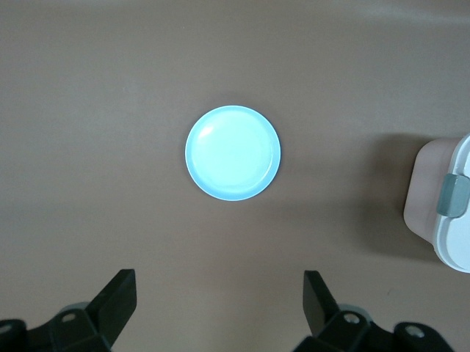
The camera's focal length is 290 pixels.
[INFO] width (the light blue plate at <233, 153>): 7.4 inches
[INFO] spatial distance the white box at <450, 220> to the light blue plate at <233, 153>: 15.0 inches
